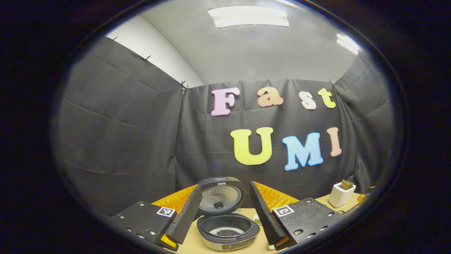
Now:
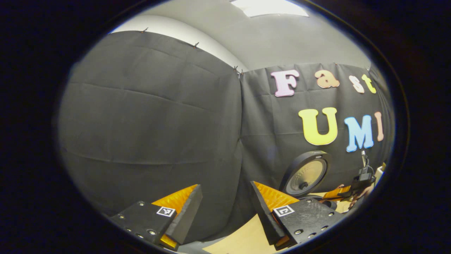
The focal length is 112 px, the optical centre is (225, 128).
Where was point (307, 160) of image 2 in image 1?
[209, 186]
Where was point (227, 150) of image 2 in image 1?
[160, 166]
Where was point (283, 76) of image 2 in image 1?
[223, 94]
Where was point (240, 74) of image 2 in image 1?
[185, 90]
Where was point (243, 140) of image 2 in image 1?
[178, 157]
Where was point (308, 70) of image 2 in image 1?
[252, 88]
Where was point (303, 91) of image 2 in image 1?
[240, 110]
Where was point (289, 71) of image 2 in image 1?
[231, 89]
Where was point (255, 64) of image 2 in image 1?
[210, 78]
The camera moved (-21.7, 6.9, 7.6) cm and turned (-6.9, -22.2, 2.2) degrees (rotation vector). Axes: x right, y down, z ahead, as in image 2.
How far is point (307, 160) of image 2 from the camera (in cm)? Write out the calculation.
In image 1: (209, 186)
Lens distortion: too large to triangulate
Estimated depth ≈ 32.9 cm
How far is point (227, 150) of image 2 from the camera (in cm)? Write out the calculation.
In image 1: (160, 166)
Lens distortion: too large to triangulate
Estimated depth ≈ 92.0 cm
